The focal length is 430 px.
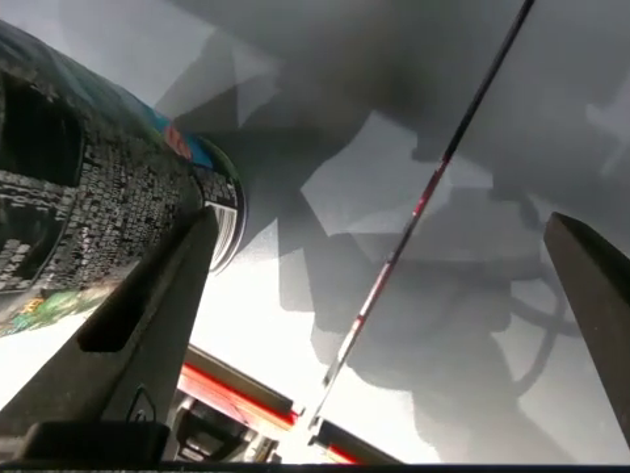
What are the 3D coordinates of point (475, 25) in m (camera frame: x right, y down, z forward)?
(0.072, -0.094, 0.185)

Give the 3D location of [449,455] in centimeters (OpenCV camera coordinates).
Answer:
(5.6, 9.1, 17.5)

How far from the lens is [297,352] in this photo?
7.31 inches

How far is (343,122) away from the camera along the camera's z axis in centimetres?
18.9

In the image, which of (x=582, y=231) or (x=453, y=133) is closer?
(x=582, y=231)

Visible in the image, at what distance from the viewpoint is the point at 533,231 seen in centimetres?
17.6

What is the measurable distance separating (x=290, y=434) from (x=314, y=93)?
0.490ft

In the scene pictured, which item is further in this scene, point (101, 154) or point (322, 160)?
point (322, 160)

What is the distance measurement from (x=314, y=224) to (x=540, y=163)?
101 mm

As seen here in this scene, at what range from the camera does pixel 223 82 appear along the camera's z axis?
7.72 inches

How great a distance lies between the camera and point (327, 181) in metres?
0.19

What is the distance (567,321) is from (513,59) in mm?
116

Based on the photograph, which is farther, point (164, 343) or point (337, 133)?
point (337, 133)

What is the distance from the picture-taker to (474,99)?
18.3 cm

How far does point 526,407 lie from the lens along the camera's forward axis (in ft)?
0.56

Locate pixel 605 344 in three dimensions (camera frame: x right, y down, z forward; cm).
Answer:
(6.4, 2.4, 8.9)

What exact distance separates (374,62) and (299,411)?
156 millimetres

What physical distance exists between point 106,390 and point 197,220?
0.06 m

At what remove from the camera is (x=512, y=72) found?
0.598ft

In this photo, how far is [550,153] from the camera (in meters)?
0.18
